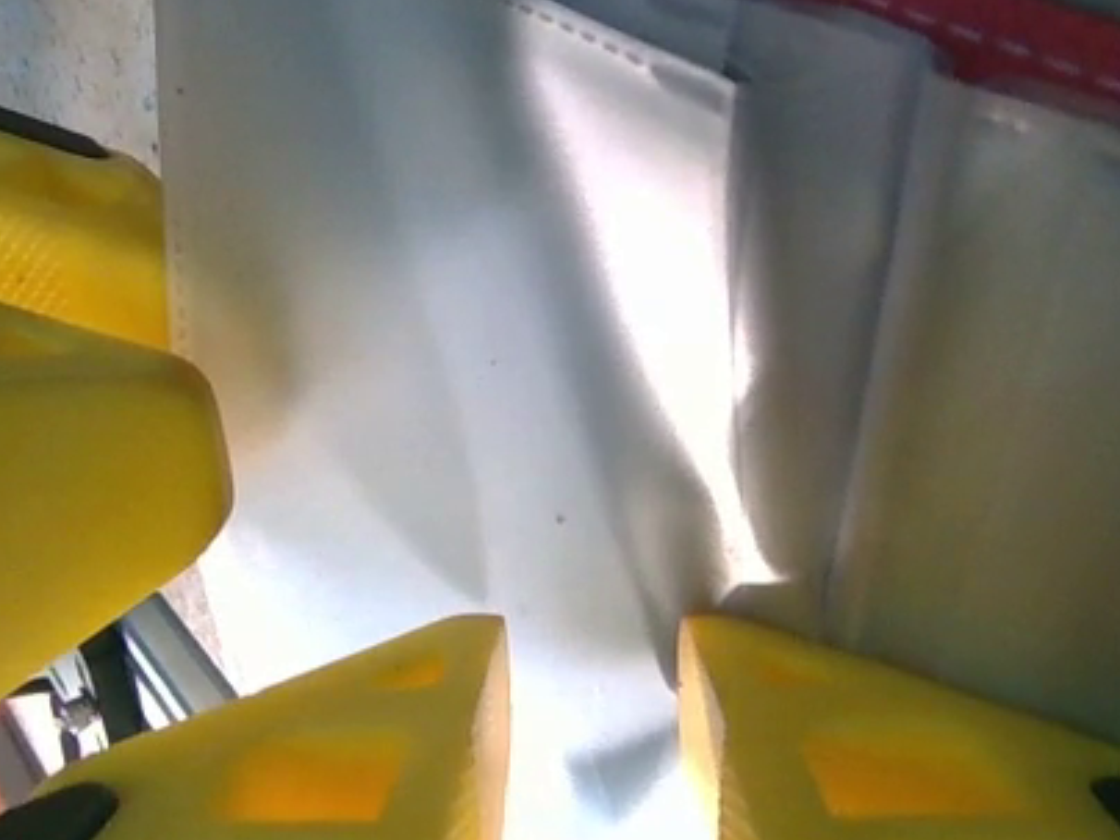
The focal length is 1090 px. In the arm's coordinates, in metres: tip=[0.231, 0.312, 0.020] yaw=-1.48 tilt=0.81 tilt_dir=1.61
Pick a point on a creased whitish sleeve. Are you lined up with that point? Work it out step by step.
Creased whitish sleeve: pixel (494, 284)
Where the gripper would land if lowered straight down: (642, 636)
Gap right in the picture: about -0.014 m
Gap up in the picture: about 0.031 m
Picture right, in the arm's axes = (cos(yaw), sin(yaw)) = (cos(-1.48), sin(-1.48)) = (0.091, -0.996)
Picture up, in the arm's axes = (-sin(yaw), cos(yaw)) = (0.996, 0.091)
Move = gap right * picture right + gap up * picture up = -0.014 * (0.091, -0.996) + 0.031 * (0.996, 0.091) = (0.030, 0.017) m
New position = tip + move = (0.231, 0.312) + (0.030, 0.017) = (0.261, 0.329) m
Length of the move = sqrt(0.030^2 + 0.017^2) = 0.034 m
Lined up (within 0.02 m)? 0.034 >= 0.02, so no
